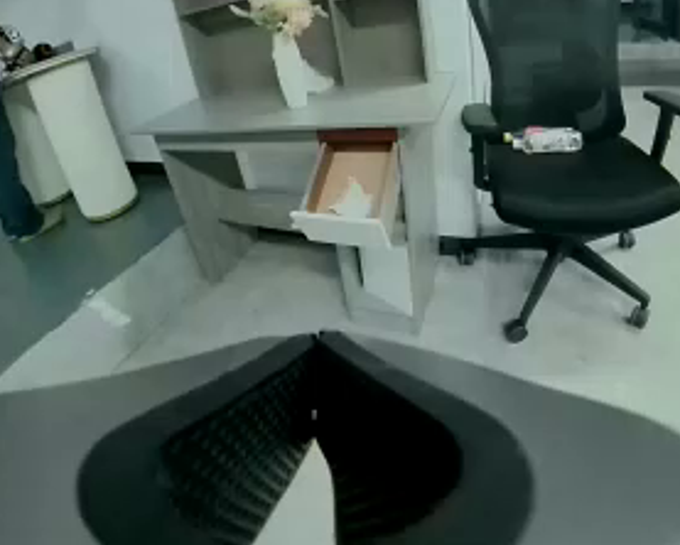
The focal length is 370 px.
Where in the image can you see the drawer?
[349, 182]
